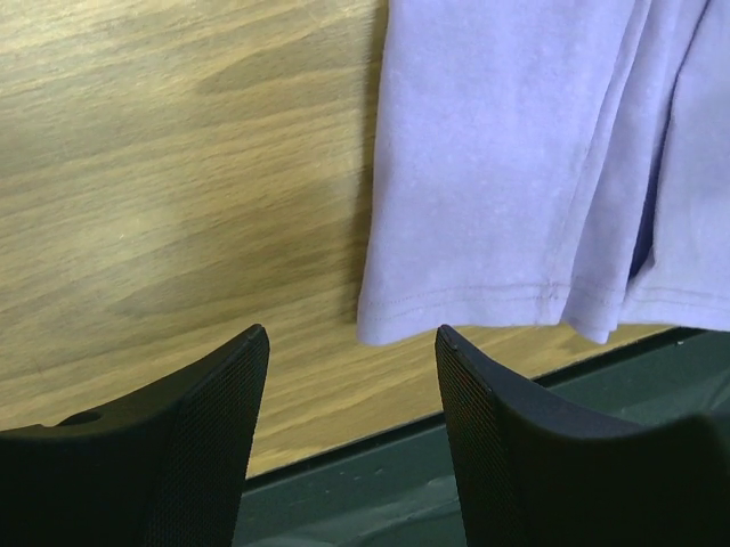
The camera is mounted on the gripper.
**How far away does the spot at pixel (254, 302) sit from the point where this was shot?**
18.7 centimetres from the camera.

**In three-dimensional space, how far apart are the spot at pixel (485, 440) and the spot at pixel (80, 185)?**
Roughly 15.3 centimetres in a straight line.

**At what distance from the camera does the spot at pixel (230, 79) appear?**
That's 15.0 centimetres.

**Tell me the distance from the viewpoint to the spot at pixel (590, 271).**
Around 20.7 centimetres.

